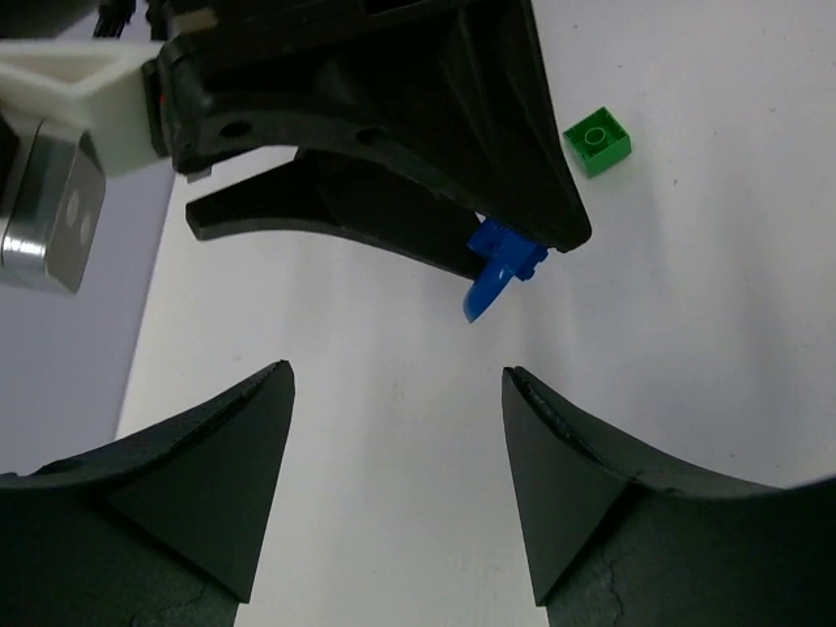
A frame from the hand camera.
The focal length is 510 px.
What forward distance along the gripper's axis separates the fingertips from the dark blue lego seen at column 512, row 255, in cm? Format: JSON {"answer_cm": 4.0}
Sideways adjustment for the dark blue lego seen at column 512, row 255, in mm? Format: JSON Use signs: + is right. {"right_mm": 37}
